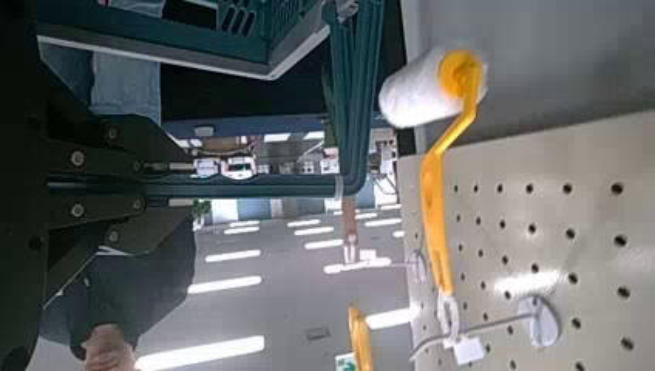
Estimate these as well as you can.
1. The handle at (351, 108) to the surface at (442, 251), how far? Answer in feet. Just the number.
0.4
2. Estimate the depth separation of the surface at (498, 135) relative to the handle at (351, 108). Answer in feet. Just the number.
0.5
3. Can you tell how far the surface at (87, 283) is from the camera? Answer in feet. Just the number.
3.7
